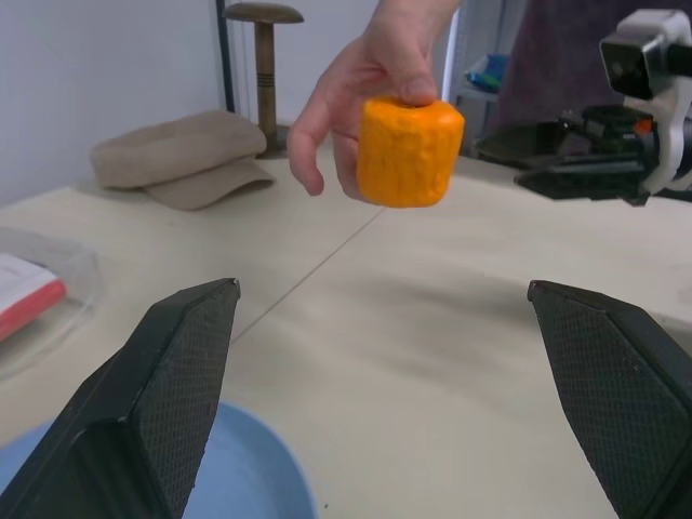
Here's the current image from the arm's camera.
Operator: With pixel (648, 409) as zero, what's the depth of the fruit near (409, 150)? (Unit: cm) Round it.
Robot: 16 cm
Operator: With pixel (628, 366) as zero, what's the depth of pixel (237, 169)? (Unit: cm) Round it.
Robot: 49 cm
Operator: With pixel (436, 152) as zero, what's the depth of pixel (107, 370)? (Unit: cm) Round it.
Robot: -16 cm
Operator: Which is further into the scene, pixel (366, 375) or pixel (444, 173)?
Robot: pixel (366, 375)
